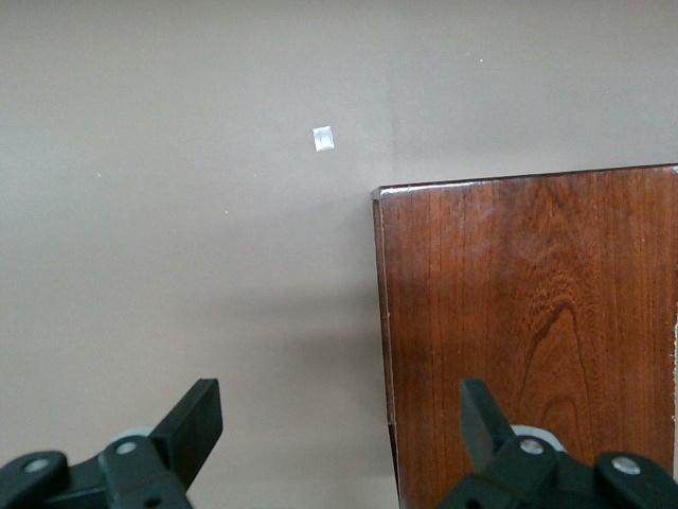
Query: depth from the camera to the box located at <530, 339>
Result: 36.7 centimeters
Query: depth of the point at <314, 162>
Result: 55.6 centimeters
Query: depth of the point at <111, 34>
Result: 54.1 centimeters
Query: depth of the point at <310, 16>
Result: 53.2 centimeters
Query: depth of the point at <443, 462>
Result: 38.5 centimeters
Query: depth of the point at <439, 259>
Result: 36.0 centimeters
